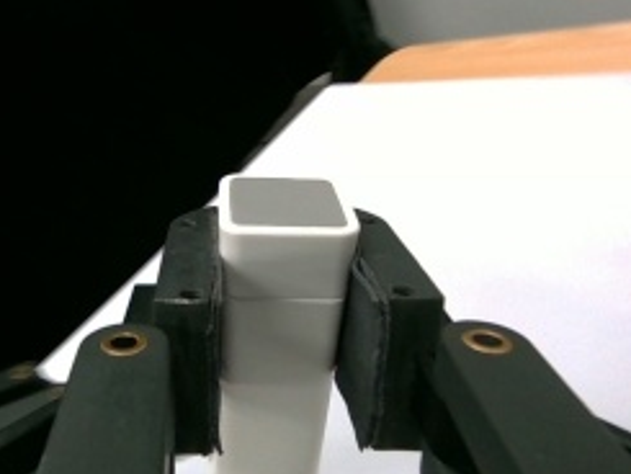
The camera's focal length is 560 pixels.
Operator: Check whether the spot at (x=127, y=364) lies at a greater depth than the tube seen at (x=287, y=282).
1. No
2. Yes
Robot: 1
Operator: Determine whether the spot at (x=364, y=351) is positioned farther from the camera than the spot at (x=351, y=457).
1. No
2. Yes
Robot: 1
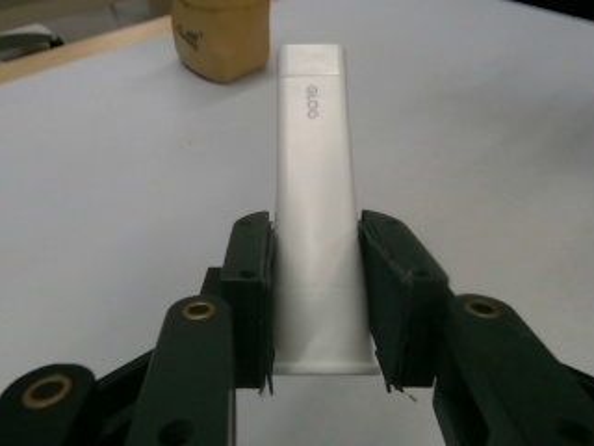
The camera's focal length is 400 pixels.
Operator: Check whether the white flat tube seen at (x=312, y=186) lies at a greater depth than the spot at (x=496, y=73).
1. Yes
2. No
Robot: 2
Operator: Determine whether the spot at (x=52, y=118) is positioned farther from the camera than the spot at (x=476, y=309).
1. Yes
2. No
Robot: 1
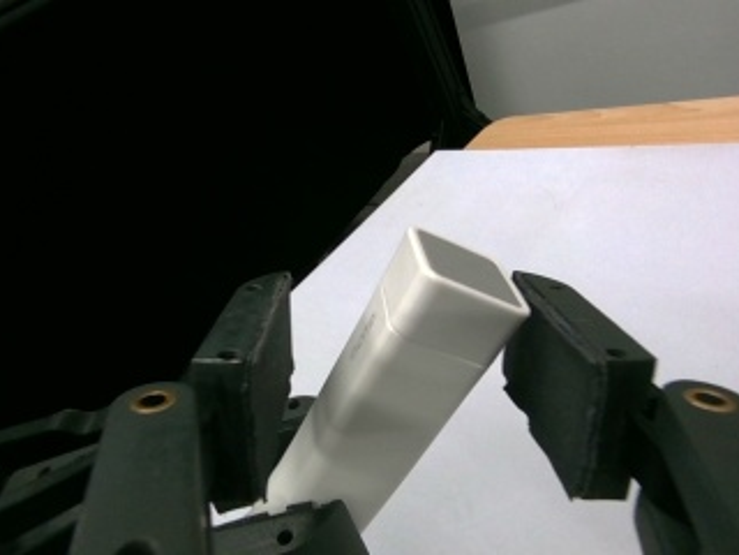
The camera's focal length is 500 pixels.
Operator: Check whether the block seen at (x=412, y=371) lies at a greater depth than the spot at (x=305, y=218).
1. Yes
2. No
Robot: 2
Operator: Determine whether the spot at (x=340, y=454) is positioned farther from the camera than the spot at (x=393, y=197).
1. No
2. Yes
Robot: 1
